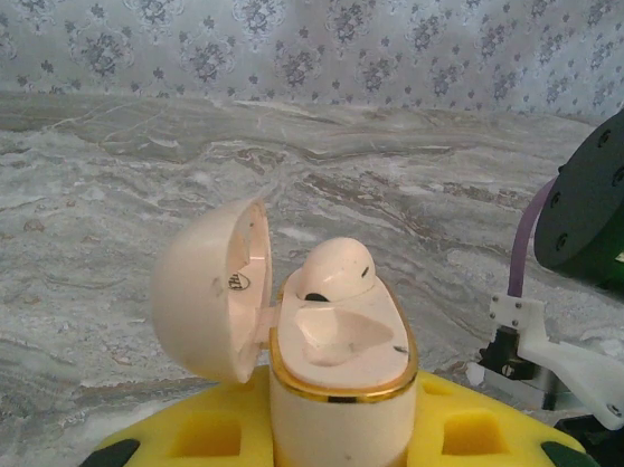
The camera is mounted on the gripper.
The z-distance from the camera to the charging case at pixel (338,393) is 55 mm.
Along the camera's viewing axis, the surface at (615,48) is 708 mm out.
The distance from the camera to the surface at (372,311) comes out to 73 mm.
Measured from the camera, the surface at (6,242) is 320 mm away.
